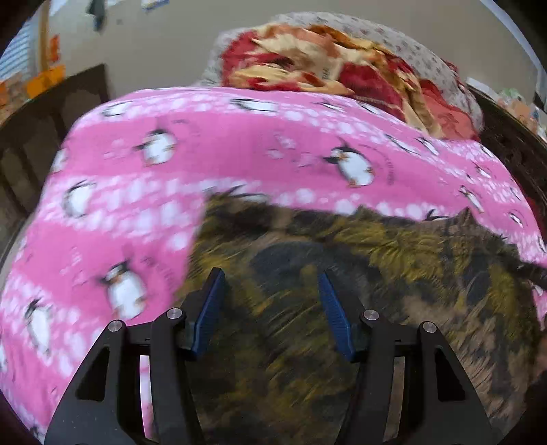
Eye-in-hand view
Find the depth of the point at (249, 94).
23.7 cm

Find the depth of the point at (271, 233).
15.2 cm

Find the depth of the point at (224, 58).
55.6 cm

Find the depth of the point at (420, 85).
55.2 cm

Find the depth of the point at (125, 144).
17.3 cm

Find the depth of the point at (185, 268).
14.2 cm

